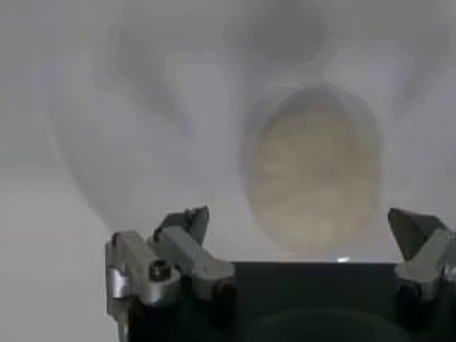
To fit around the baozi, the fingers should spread 8.4 cm.
